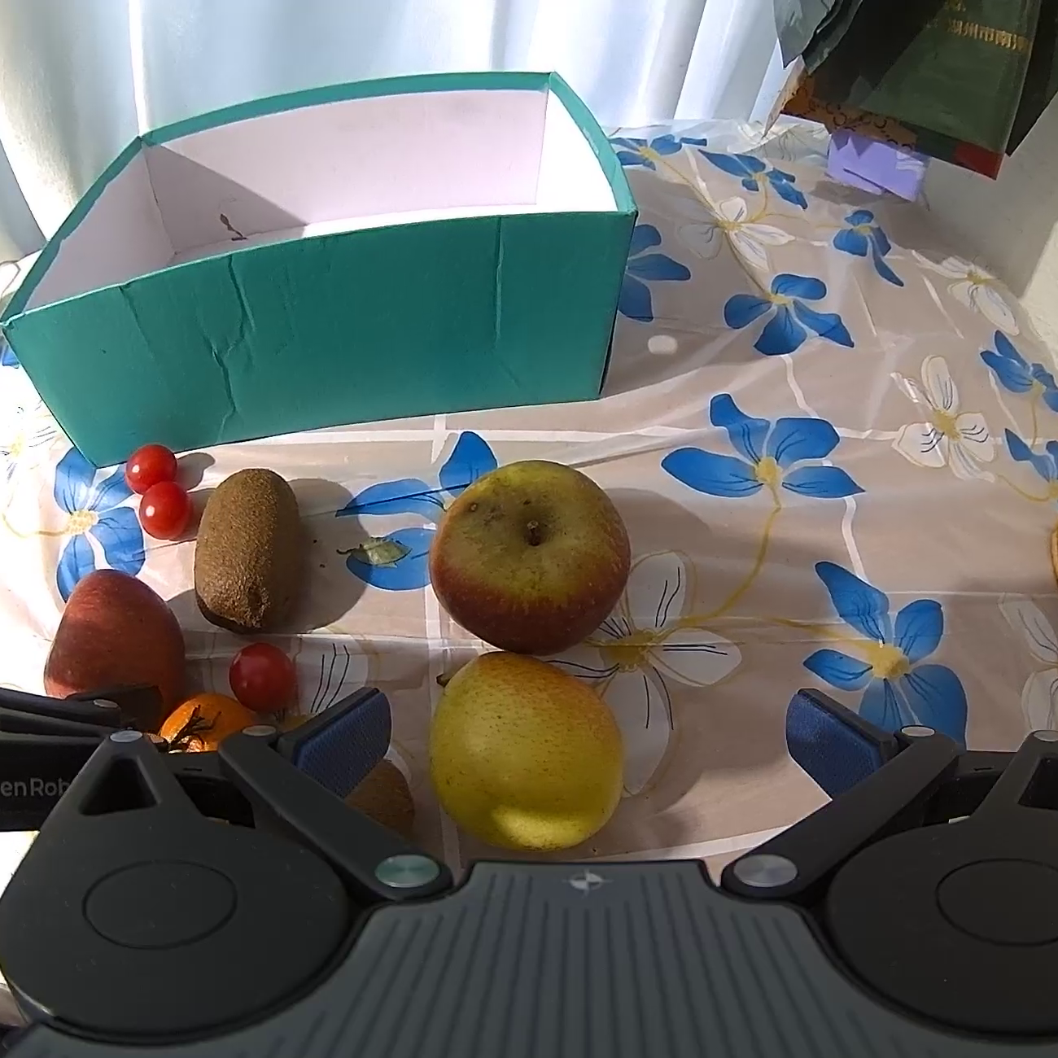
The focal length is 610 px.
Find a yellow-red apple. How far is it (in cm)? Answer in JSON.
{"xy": [531, 557], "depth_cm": 19.4}
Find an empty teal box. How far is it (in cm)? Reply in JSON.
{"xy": [318, 342], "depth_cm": 22.6}
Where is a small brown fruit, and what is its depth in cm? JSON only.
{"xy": [385, 800], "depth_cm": 17.7}
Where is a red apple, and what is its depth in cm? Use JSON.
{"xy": [112, 634], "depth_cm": 15.8}
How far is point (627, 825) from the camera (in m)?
0.206
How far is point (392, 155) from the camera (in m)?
0.329
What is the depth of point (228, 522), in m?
0.205
